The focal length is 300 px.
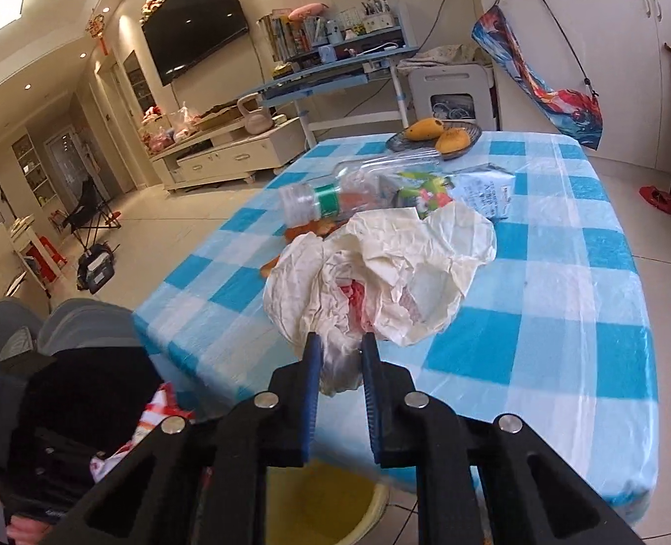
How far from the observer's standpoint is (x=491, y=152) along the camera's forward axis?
36.5 centimetres

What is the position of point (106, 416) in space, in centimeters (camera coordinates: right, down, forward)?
(-26.8, 16.9, 24.9)

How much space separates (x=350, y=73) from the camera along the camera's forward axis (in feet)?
3.438

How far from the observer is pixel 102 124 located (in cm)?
303.9

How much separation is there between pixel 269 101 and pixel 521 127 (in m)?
1.147

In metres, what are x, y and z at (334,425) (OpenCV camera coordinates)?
(-0.001, 0.087, 0.158)

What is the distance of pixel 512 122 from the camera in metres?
0.996

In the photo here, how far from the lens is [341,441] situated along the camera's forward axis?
15.0 centimetres

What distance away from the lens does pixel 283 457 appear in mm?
62

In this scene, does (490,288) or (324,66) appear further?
(324,66)

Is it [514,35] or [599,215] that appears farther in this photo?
[514,35]

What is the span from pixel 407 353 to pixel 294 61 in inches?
66.50

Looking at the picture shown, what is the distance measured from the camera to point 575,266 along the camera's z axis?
7.13 inches

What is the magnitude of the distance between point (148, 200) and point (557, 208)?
3458 millimetres

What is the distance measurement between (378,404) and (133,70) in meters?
3.812

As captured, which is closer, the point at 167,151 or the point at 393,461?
the point at 393,461

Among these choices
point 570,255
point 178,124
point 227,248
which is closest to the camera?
point 570,255

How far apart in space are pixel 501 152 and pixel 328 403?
1.274ft

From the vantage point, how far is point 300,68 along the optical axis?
1.377m

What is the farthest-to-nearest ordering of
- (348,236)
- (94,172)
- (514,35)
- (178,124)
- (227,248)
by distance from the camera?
(94,172) → (178,124) → (514,35) → (227,248) → (348,236)

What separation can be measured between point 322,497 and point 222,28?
2346mm

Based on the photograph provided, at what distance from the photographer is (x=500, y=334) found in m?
0.167

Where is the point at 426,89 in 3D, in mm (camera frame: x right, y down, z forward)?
(388, -792, 1100)
